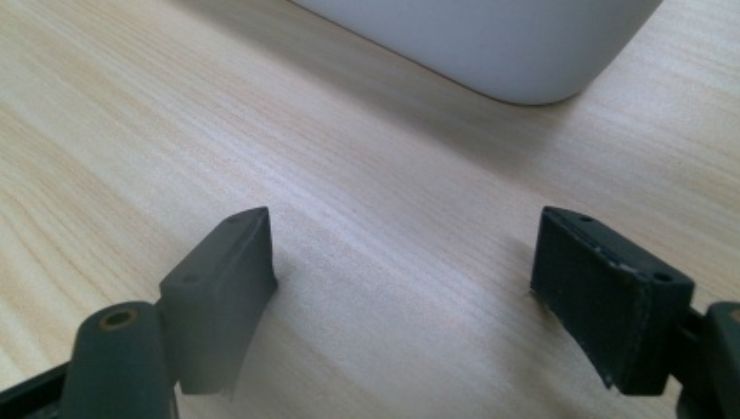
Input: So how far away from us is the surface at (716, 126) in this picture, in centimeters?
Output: That's 13 centimeters.
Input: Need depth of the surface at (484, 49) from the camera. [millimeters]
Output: 114 millimeters from the camera.
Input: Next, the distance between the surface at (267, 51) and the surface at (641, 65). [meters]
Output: approx 0.14 meters
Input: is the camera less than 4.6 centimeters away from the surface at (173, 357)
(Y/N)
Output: N
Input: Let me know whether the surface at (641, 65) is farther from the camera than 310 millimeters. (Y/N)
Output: N
